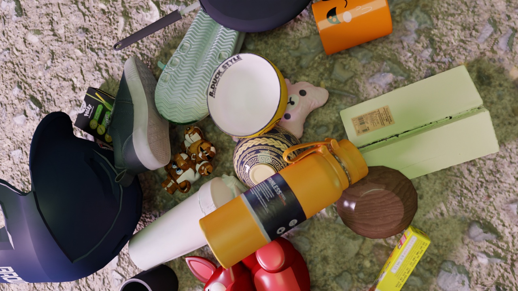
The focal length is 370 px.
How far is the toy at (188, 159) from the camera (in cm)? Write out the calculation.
Opposite edges: (201, 129), (166, 191)
Actual size across the view: about 12.0 cm
Size in pixels = sqrt((201 - 166)^2 + (191 - 129)^2) = 71 px
Distance = focal length * actual size / size in pixels = 370 * 12.0 / 71 = 62.5 cm
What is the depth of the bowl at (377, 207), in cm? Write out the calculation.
Opposite edges: (336, 202), (417, 202)
Actual size across the view: about 11.8 cm
Size in pixels = 417 - 336 = 81 px
Distance = focal length * actual size / size in pixels = 370 * 11.8 / 81 = 53.9 cm
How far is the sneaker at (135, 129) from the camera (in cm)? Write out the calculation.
Opposite edges: (129, 58), (145, 171)
Actual size across the view: about 18.7 cm
Size in pixels = sqrt((145 - 129)^2 + (171 - 58)^2) = 114 px
Distance = focal length * actual size / size in pixels = 370 * 18.7 / 114 = 60.7 cm
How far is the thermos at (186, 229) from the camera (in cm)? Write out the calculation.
Opposite edges: (135, 265), (244, 185)
Actual size across the view: about 22.3 cm
Size in pixels = sqrt((244 - 135)^2 + (265 - 185)^2) = 135 px
Distance = focal length * actual size / size in pixels = 370 * 22.3 / 135 = 61.1 cm
